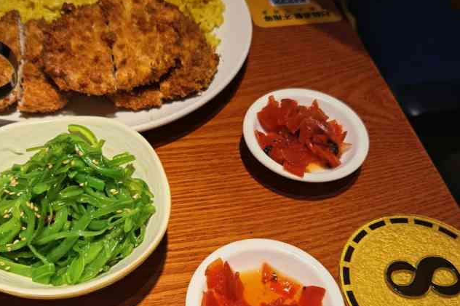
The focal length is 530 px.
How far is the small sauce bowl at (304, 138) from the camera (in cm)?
38.1
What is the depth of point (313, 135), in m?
0.37
